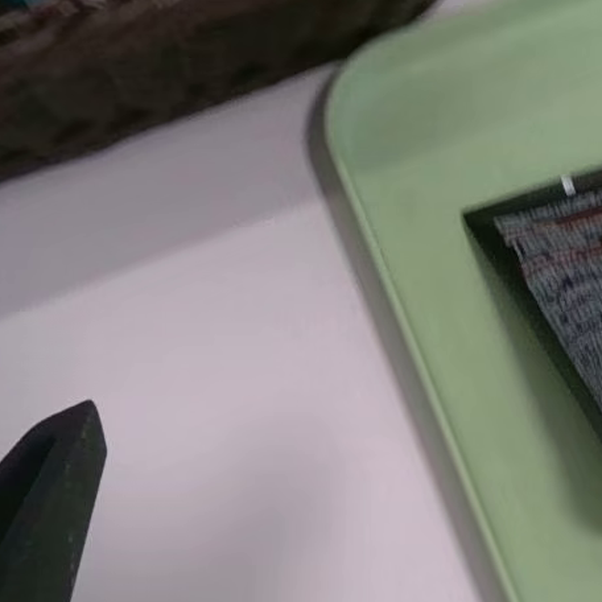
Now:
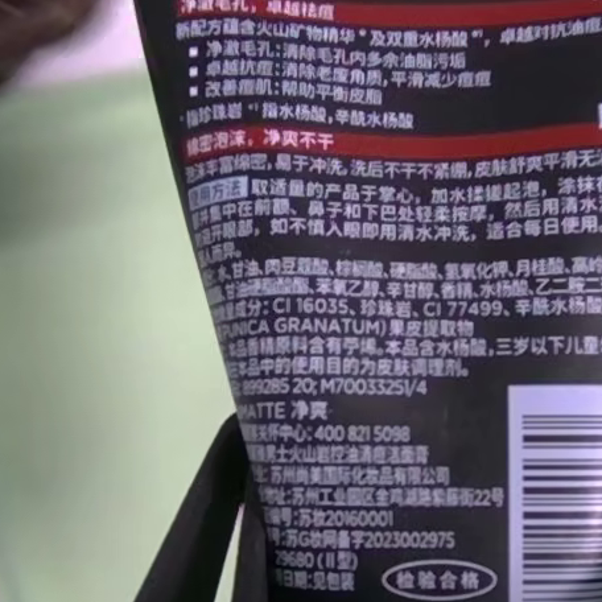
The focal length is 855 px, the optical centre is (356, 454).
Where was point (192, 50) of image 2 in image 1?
moved
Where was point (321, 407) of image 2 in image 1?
moved
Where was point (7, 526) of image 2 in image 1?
[450, 396]
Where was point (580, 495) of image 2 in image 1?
moved
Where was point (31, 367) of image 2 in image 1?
[460, 252]
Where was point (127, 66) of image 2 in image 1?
out of view
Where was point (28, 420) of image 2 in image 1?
[461, 299]
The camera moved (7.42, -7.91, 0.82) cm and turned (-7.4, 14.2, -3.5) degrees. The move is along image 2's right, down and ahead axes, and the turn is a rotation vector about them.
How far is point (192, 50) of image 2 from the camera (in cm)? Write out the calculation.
Same point in image 1: it moved, so can't triangulate
Depth by eye: about 9.9 cm
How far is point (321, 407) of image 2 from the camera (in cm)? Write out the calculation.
Same point in image 1: it moved, so can't triangulate
Depth by eye: about 10.1 cm
